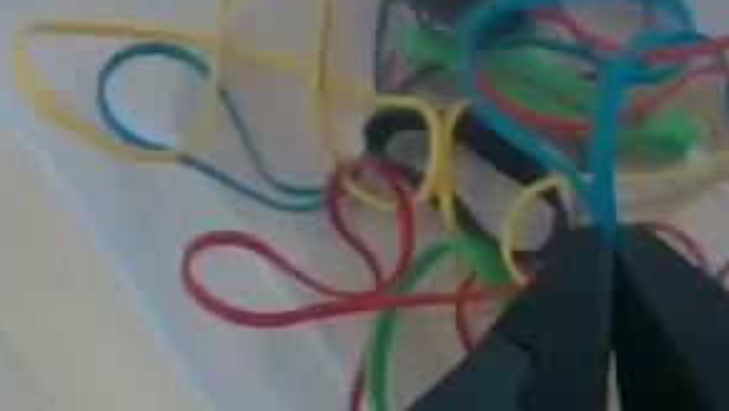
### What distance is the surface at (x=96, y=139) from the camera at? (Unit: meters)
0.238 m

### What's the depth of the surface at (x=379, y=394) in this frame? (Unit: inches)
7.7 in

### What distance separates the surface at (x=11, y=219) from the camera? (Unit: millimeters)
240 mm

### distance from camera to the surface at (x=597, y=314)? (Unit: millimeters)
76 mm

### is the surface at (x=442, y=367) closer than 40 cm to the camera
yes

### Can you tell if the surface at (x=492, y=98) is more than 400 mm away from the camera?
no

